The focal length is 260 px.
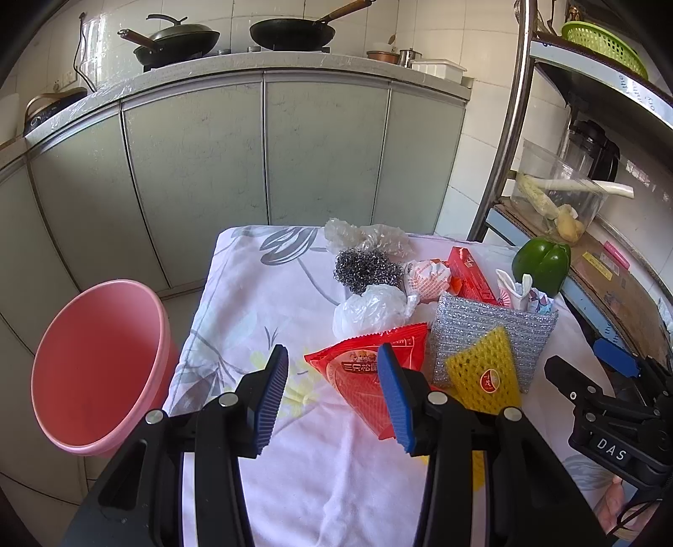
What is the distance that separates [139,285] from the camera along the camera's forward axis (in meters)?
0.246

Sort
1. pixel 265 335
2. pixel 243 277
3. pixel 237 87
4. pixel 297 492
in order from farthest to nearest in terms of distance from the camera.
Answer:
pixel 237 87 > pixel 243 277 > pixel 265 335 > pixel 297 492

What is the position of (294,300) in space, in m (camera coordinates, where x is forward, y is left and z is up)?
(0.271, 0.043, -0.016)

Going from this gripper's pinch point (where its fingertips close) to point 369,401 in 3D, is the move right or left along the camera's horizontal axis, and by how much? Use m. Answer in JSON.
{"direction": "right", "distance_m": 0.022}

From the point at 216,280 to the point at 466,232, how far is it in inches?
41.15

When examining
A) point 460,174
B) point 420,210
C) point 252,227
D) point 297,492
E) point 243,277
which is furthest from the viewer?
point 420,210

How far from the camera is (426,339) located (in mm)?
192

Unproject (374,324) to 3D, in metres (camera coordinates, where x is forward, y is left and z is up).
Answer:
(0.199, -0.031, -0.030)

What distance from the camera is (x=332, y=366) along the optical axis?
16.8cm

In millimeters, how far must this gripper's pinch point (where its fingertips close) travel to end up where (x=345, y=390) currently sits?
43

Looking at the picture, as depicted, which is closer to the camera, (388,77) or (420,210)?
(388,77)

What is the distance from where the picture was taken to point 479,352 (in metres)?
0.183

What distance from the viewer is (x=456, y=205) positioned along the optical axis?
1.011m

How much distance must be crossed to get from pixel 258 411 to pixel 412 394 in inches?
2.04

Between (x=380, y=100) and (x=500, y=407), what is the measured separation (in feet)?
2.763

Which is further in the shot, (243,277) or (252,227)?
(252,227)

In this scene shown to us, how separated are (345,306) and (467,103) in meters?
1.047

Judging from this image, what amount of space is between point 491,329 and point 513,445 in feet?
0.562

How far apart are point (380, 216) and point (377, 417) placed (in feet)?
3.058

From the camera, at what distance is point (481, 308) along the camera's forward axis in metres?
0.199

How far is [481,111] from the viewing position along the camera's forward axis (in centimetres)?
70.7

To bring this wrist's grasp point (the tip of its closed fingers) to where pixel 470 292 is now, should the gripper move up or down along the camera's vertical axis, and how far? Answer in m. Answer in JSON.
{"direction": "up", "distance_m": 0.027}

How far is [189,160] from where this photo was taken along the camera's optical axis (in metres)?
0.571

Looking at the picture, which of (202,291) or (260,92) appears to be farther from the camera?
(202,291)

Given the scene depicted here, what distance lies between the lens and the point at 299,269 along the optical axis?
1.002 ft

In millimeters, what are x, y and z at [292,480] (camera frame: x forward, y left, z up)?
(144, 30, -138)

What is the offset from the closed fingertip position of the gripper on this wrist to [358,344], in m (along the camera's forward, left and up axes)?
(0.055, -0.017, -0.009)
